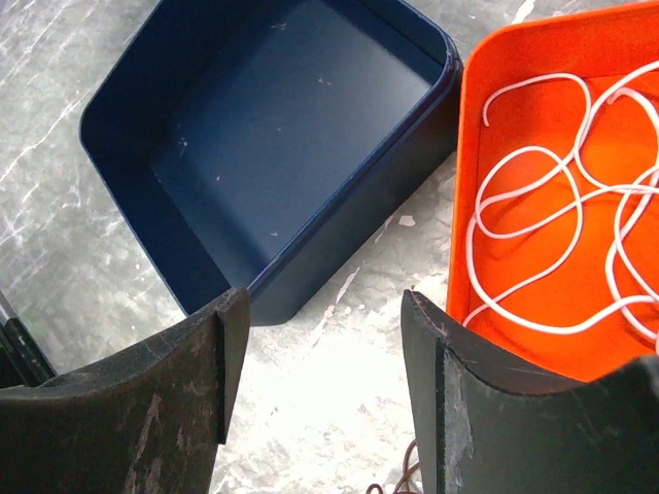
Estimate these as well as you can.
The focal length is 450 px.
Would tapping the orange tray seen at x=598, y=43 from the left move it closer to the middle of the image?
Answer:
No
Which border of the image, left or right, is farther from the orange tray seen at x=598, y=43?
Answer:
Left
